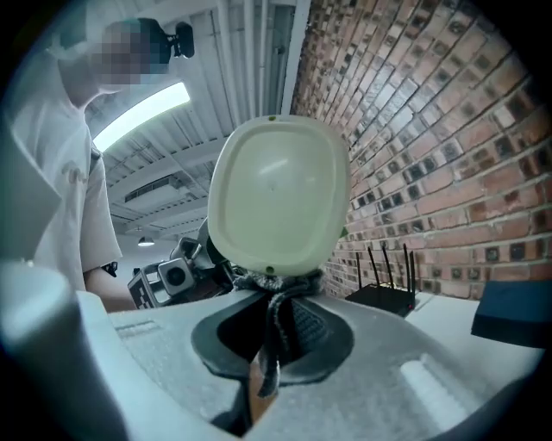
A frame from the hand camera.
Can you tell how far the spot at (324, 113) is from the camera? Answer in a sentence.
Its depth is about 658 mm.
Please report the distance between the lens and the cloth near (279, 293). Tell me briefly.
90 mm from the camera.
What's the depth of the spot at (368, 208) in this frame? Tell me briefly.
Roughly 575 mm from the viewpoint.
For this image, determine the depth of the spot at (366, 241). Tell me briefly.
About 632 mm.
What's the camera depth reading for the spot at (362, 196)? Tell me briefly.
About 599 mm from the camera.
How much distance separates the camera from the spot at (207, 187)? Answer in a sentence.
It's 2726 mm away.
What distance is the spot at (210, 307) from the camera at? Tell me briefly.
Roughly 65 mm from the viewpoint.
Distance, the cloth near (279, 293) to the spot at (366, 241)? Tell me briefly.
Somewhere around 735 mm.
